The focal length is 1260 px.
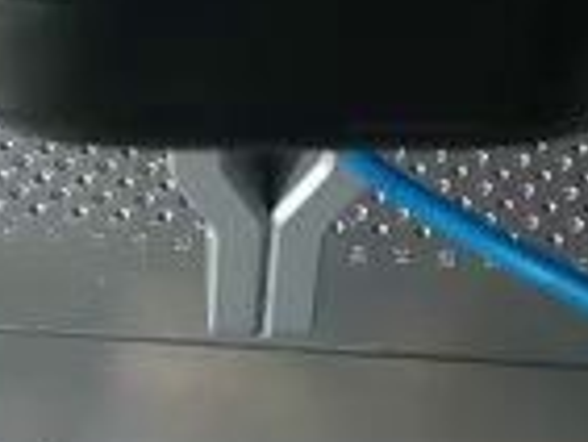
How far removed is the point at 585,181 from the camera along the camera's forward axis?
62.6cm

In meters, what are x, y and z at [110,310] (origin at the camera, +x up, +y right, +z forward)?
(-0.039, -0.080, 0.547)

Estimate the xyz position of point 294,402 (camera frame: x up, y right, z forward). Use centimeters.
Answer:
(-7.5, 0.0, 52.5)

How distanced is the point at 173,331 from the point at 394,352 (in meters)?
0.095

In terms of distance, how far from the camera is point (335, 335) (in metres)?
0.550

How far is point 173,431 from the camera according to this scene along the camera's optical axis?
1.672 ft

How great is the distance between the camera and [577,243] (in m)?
0.599

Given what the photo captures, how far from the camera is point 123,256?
56.8 centimetres

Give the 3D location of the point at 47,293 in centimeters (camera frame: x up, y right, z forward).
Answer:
(-3.2, -10.8, 54.9)

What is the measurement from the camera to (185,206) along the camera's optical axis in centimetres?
59.1

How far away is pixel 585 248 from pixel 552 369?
2.88 inches

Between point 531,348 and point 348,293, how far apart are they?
81mm

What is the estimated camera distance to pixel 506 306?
1.869 feet

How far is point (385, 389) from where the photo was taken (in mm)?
534

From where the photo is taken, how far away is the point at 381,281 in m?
0.573

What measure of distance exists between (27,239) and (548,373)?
9.28 inches
